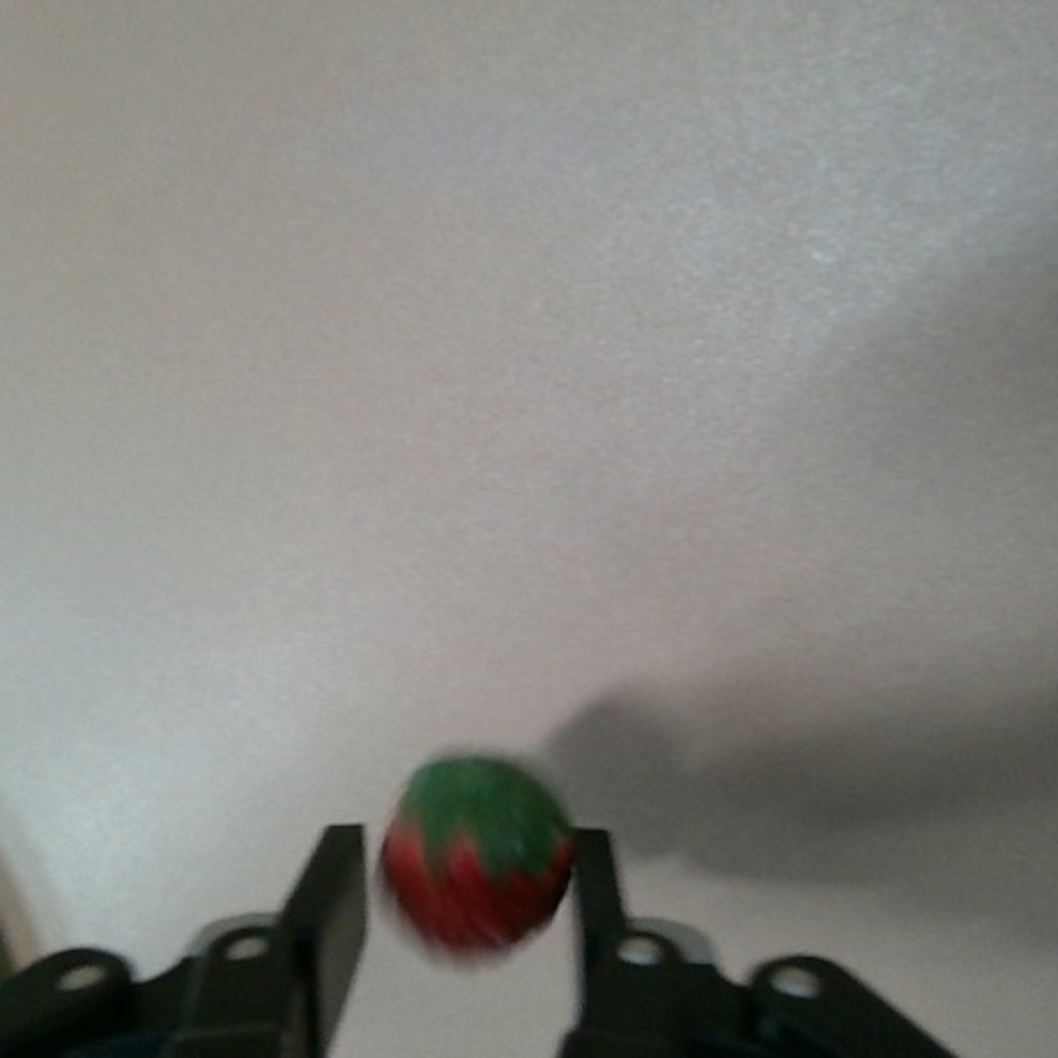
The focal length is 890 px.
the red strawberry seen at (479, 840) - width - 3 centimeters.
